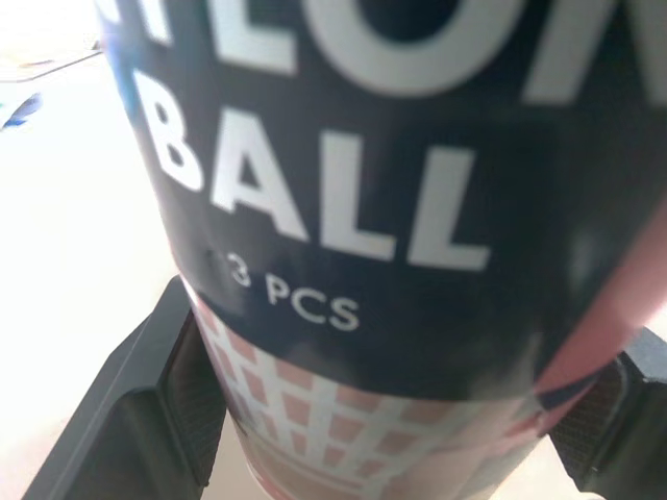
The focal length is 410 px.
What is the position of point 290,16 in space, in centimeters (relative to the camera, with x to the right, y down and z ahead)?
(-0.3, -1.8, 3.2)

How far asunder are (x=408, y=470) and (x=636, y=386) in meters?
0.033

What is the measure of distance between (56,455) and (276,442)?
0.092ft

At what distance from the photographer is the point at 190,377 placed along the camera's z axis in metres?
0.061

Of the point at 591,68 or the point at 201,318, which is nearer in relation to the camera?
the point at 591,68

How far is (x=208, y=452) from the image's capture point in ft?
0.220

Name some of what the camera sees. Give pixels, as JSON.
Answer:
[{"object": "tube", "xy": [397, 208]}]

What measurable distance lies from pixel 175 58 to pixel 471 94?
1.05 inches

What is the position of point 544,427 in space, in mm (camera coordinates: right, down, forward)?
(31, 26, 60)

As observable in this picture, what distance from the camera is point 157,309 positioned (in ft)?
0.214

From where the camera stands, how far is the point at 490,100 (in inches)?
1.29

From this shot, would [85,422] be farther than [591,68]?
Yes

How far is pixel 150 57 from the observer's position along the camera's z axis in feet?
0.129

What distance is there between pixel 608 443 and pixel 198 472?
62mm

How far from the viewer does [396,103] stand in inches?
1.31

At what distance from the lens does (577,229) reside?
0.038 metres

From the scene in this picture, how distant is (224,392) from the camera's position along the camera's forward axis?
0.209ft
